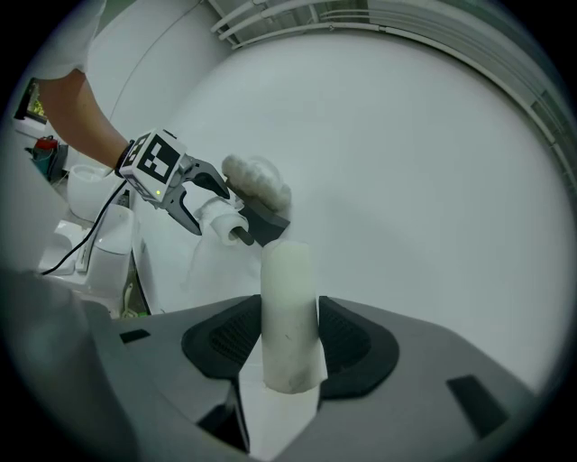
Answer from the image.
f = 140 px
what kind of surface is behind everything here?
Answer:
A plain, smooth white surface
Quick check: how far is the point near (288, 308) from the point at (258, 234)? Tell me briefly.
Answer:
About 9.7 inches apart.
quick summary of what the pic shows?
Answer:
A wrist-camera view of a gripper holding a pale cylinder, with a second tagged gripper holding a white tube-like item on the left.
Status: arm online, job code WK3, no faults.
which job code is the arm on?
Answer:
The job code is WK3.
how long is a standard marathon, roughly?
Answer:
About 42.2 km
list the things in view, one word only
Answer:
Grippers
